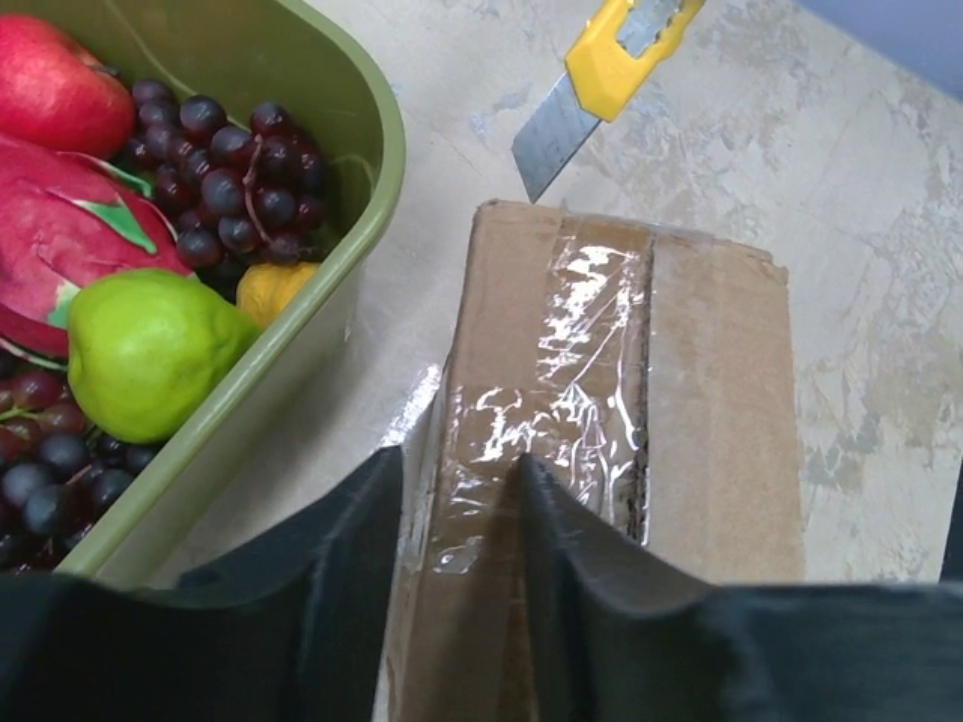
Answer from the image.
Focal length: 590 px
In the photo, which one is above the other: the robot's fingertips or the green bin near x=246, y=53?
the green bin near x=246, y=53
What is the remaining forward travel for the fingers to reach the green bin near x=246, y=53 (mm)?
221 millimeters
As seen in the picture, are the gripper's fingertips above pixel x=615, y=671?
yes
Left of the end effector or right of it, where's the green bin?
left
